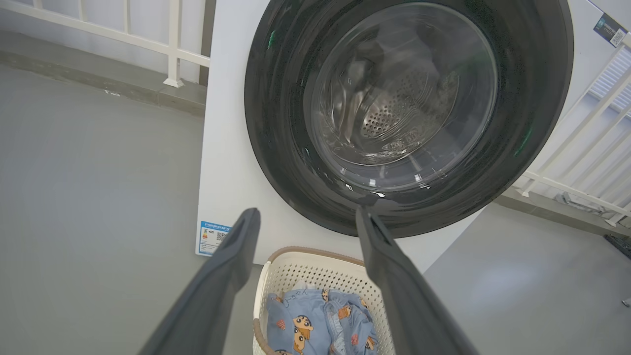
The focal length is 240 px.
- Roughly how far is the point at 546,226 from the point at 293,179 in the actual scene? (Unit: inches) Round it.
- ~67 in.
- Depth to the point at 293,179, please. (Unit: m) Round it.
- ~0.42 m.
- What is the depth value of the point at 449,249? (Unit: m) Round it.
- ~0.92 m.
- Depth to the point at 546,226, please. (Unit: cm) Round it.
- ~137 cm.
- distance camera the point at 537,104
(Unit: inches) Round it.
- ~14 in.
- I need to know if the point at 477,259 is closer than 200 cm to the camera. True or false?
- True.
